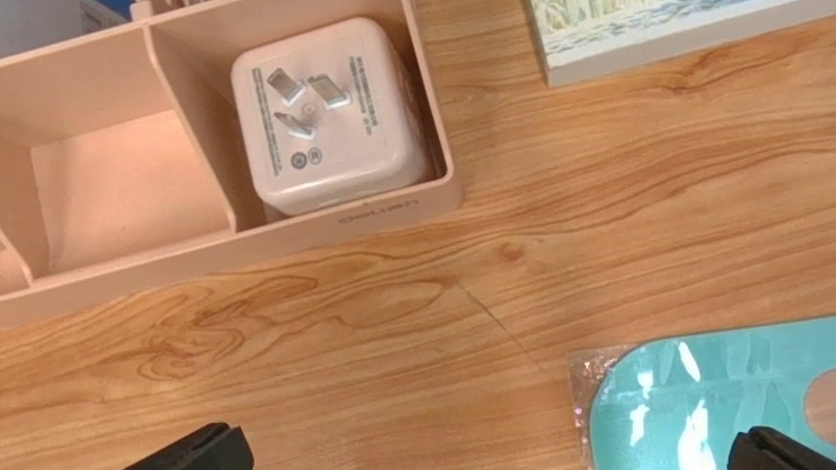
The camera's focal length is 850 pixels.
Tell me the distance from the viewpoint to the white cube-shaped plug adapter.
(A) 19.3 centimeters
(B) 27.8 centimeters
(C) 40.2 centimeters
(D) 58.0 centimeters
Answer:
B
Ignore everything else; how wide is the white cube-shaped plug adapter?
(A) 6.0 centimeters
(B) 11.1 centimeters
(C) 20.8 centimeters
Answer:
A
